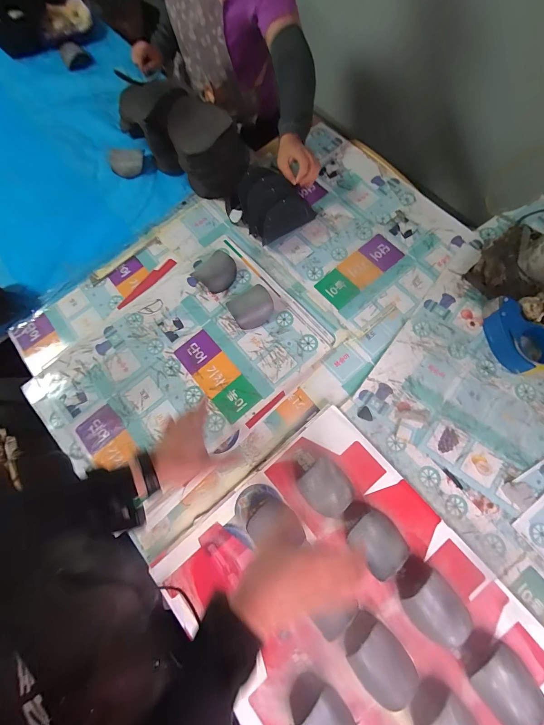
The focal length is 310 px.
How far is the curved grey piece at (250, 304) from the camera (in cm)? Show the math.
Edges: (232, 317), (271, 297)
True size ≈ 9.7 cm
Size in the image = √((271 − 232)² + (317 − 297)²) = 44 px
Depth = focal length × true size ÷ size in the image = 310 × 9.7 ÷ 44 = 68.3 cm
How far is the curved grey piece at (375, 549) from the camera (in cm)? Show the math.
Edges: (360, 519), (399, 570)
True size ≈ 11.0 cm
Size in the image = √((399 − 360)² + (570 − 519)²) = 64 px
Depth = focal length × true size ÷ size in the image = 310 × 11.0 ÷ 64 = 53.3 cm
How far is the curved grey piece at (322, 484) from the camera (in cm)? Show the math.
Edges: (307, 469), (346, 509)
True size ≈ 10.1 cm
Size in the image = √((346 − 307)² + (509 − 469)²) = 56 px
Depth = focal length × true size ÷ size in the image = 310 × 10.1 ÷ 56 = 55.9 cm
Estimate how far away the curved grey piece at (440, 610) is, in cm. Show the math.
Edges: (400, 575), (460, 649)
True size ≈ 15.4 cm
Size in the image = √((460 − 400)² + (649 − 575)²) = 95 px
Depth = focal length × true size ÷ size in the image = 310 × 15.4 ÷ 95 = 50.3 cm
